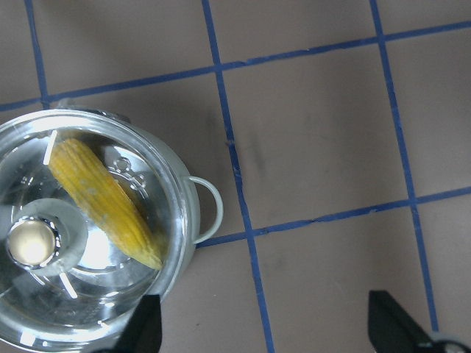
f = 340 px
In image coordinates, must the corn move up or down to reach the beige knob?
Answer: down
Is the width of the beige knob smaller than 9 cm? Reply YES or NO.
Answer: YES
For the lid at pixel 92,215 to reach the location of the corn at pixel 76,167, what distances along the camera's left/right, up/down and forward/back are needed? Use cm.
Answer: 1.6 cm left / 5.3 cm up / 0.3 cm back
